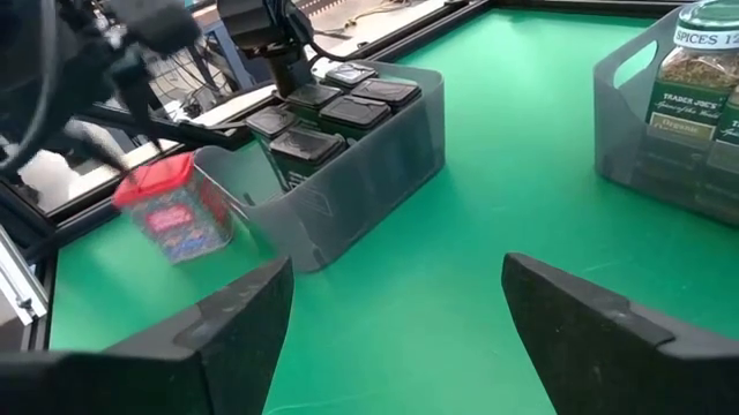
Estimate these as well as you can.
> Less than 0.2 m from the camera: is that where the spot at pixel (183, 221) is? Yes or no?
no
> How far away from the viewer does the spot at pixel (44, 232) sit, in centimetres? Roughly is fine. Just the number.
41
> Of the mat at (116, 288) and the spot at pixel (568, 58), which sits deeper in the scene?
spot at pixel (568, 58)
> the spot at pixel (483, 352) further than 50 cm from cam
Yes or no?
no
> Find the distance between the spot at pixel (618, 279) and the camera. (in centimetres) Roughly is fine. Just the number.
22
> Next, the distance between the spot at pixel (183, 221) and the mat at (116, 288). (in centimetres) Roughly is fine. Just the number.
10
